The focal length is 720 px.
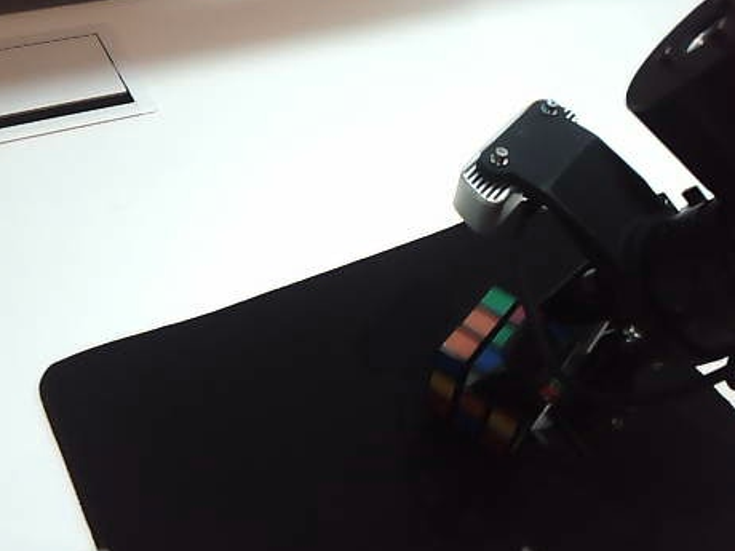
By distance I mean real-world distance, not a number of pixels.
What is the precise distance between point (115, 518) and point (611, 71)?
22.43 inches

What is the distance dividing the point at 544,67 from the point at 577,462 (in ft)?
1.300

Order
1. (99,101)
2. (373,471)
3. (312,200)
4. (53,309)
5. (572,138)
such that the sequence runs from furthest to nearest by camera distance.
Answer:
(99,101) > (312,200) > (53,309) > (373,471) > (572,138)

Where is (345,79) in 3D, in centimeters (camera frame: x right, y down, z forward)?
(-1.8, -16.5, 61.5)

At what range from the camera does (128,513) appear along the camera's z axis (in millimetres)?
361

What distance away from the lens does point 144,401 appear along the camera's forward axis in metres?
0.400

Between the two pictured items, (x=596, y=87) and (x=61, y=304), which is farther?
(x=596, y=87)

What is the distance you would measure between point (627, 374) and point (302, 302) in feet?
0.711

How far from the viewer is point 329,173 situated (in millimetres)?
540

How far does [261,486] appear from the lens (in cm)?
37.8

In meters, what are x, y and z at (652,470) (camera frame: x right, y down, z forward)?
(0.165, 0.113, 0.415)

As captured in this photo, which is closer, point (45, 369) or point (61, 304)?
point (45, 369)

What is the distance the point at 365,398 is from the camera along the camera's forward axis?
1.376 feet

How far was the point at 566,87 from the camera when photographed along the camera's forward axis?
2.150 ft

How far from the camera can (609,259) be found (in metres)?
0.292

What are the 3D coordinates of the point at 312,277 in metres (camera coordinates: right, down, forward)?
(-0.036, 0.001, 0.472)

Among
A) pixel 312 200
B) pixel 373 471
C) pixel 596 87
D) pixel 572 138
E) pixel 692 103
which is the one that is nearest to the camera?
pixel 692 103

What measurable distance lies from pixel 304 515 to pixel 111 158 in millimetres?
292

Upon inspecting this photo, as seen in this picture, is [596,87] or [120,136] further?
[596,87]

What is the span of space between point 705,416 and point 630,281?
204 millimetres

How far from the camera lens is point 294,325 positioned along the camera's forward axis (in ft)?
1.462

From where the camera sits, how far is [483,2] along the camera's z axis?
727 mm

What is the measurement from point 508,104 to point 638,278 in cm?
36.6
